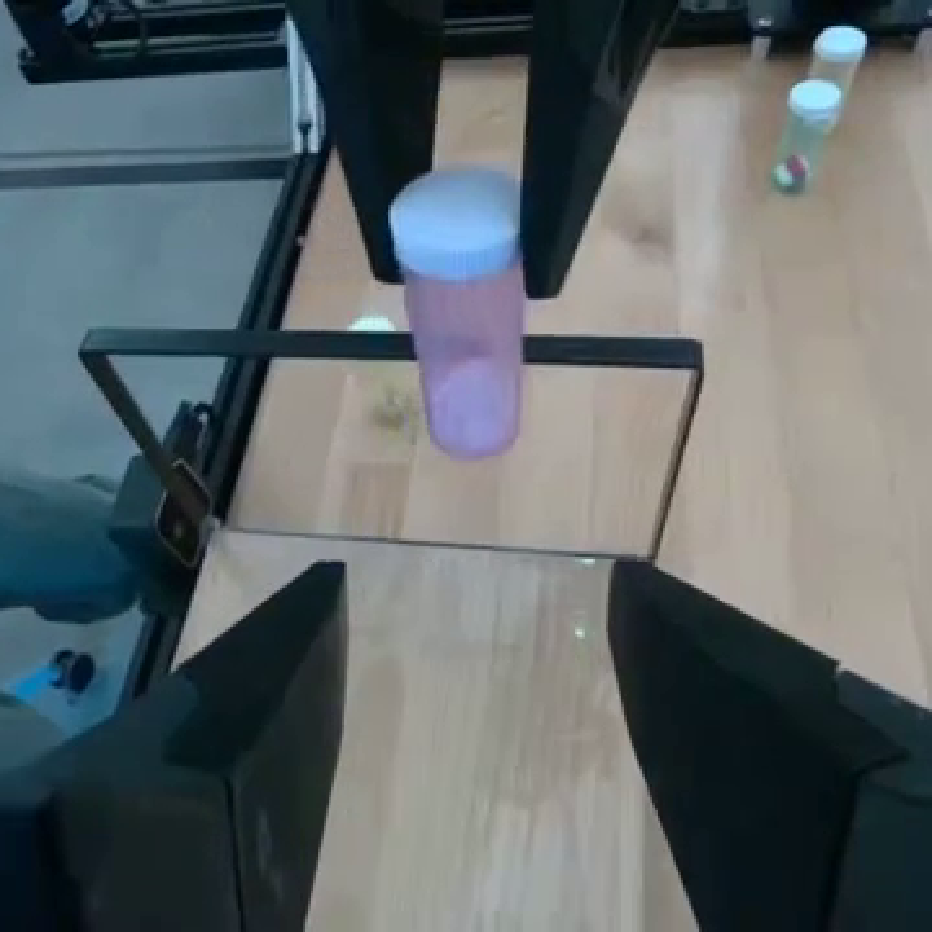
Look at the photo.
Operator: Along the approach direction, how far is the pink medicine bottle located at (472,376) past the fingertips?
Robot: 7.5 centimeters from the fingertips.
